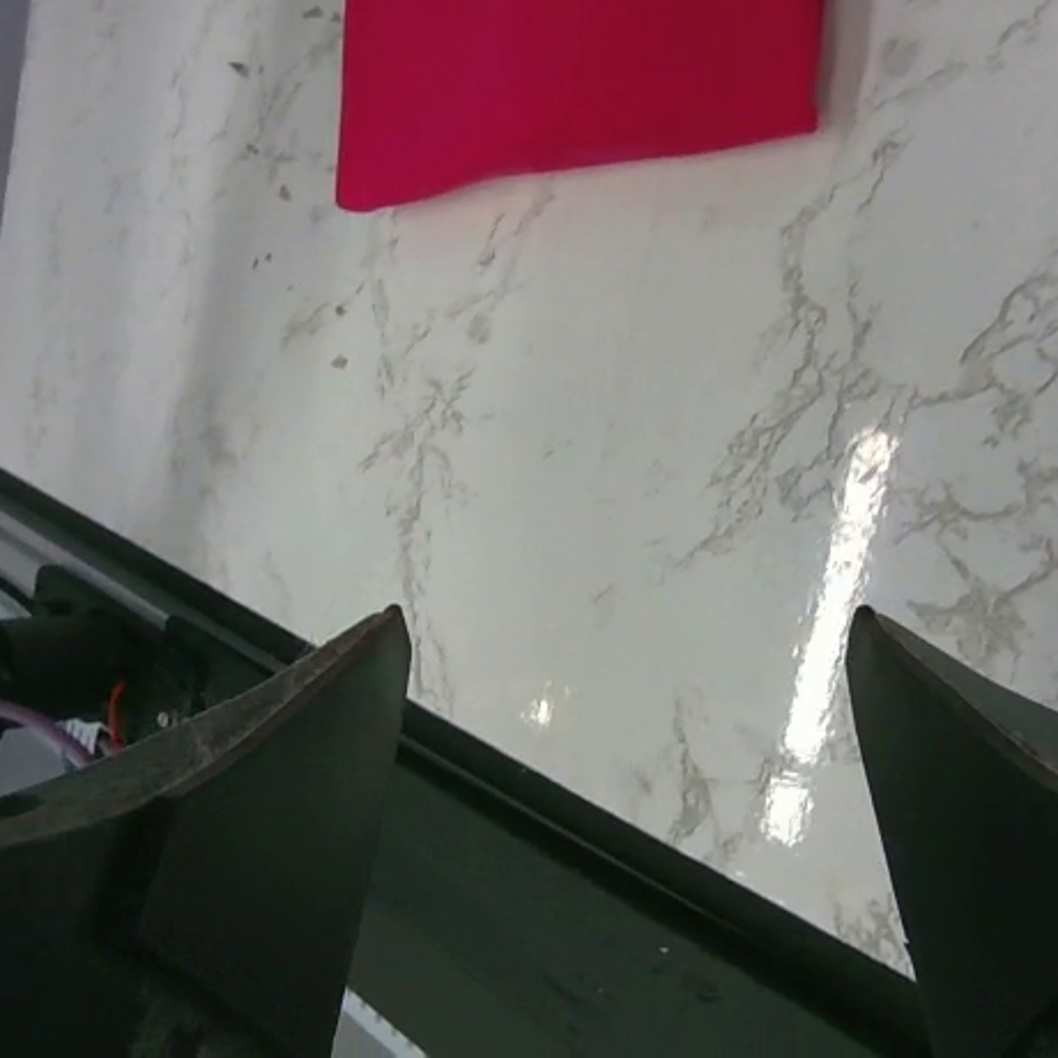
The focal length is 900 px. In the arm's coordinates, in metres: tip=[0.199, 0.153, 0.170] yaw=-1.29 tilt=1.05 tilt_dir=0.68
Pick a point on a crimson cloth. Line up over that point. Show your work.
Crimson cloth: pixel (491, 63)
Where the gripper would land: (915, 596)
Gap right in the image: about -0.159 m
Gap up in the image: about 0.213 m
Image right, in the arm's axes = (cos(yaw), sin(yaw)) = (cos(-1.29), sin(-1.29)) = (0.277, -0.961)
Image up, in the arm's axes = (-sin(yaw), cos(yaw)) = (0.961, 0.277)
Move = gap right * image right + gap up * image up = -0.159 * (0.277, -0.961) + 0.213 * (0.961, 0.277) = (0.161, 0.212) m
Goal = tip + move = (0.199, 0.153) + (0.161, 0.212) = (0.360, 0.365) m
Length of the move = sqrt(0.161^2 + 0.212^2) = 0.266 m
Lined up before moving (within 0.02 m)? 0.266 >= 0.02, so no
